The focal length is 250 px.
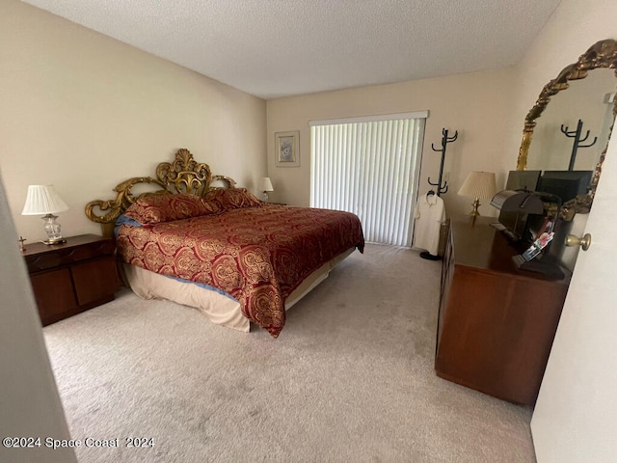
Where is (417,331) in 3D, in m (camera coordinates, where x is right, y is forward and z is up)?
(0.87, 1.99, -0.79)

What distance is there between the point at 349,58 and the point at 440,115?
1.56 m

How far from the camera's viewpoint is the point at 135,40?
2.56 metres

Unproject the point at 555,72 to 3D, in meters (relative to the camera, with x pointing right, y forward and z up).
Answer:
(1.86, 1.89, 1.19)

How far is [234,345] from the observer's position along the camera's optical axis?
1.81 m

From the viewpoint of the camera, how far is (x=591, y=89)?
134 centimetres

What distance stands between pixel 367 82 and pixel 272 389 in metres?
3.91

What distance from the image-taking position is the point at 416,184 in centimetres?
382

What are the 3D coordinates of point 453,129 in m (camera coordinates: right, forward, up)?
(2.02, 3.48, 1.41)

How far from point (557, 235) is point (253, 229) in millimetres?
2144

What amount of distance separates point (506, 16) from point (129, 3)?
10.1 ft

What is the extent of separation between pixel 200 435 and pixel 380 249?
132 inches

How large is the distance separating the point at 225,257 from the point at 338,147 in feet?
10.1

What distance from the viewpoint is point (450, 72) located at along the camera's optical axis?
328 centimetres

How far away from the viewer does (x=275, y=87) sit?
12.7 ft

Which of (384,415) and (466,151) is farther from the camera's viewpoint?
(466,151)

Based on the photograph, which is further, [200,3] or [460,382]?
[200,3]

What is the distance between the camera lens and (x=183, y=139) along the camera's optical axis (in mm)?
3320

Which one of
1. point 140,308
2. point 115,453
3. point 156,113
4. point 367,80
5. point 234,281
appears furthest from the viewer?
point 367,80

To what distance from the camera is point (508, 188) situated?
2.47 meters

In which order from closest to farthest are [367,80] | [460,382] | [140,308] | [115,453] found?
[115,453] → [460,382] → [140,308] → [367,80]

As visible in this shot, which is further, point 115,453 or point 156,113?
point 156,113

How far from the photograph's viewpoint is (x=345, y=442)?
118 centimetres
